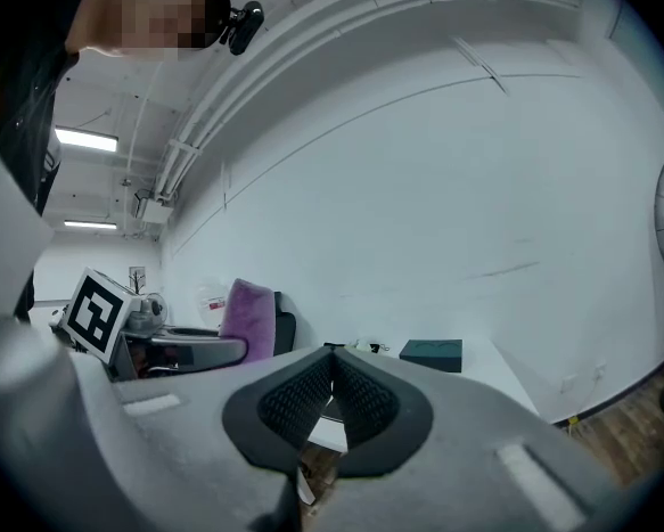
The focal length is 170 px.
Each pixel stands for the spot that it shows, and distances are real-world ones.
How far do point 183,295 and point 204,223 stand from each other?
1.576 metres

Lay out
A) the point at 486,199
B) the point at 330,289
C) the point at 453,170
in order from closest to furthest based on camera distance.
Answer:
the point at 486,199 → the point at 453,170 → the point at 330,289

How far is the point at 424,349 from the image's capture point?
0.617 m

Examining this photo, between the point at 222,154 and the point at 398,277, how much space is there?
2.476 m

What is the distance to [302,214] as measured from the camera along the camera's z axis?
1.115 m

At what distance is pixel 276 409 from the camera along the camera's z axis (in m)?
0.061

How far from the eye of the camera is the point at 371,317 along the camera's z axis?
0.895 meters

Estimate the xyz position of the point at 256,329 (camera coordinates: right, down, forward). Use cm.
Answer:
(-9.0, 7.7, 19.2)

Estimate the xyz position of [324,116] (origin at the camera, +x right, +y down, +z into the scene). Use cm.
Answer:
(-6.4, -108.8, 102.1)

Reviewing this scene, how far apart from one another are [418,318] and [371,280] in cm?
30.5

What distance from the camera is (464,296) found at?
670mm

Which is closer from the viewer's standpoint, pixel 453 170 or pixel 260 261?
pixel 453 170

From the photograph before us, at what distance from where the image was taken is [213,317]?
4.796ft

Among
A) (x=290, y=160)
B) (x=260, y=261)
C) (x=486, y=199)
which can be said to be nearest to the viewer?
(x=486, y=199)

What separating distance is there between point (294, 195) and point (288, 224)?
0.704 feet

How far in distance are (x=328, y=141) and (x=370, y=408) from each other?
129.9 centimetres

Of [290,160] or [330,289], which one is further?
[290,160]

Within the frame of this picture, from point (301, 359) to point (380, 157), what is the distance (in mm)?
1039

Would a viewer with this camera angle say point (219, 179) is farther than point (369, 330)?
Yes

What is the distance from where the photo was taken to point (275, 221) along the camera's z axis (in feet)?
4.093

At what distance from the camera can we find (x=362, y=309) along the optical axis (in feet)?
3.019

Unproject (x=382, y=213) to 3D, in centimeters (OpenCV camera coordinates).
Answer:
(26.1, -27.4, 85.5)

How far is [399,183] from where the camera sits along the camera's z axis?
0.803 m
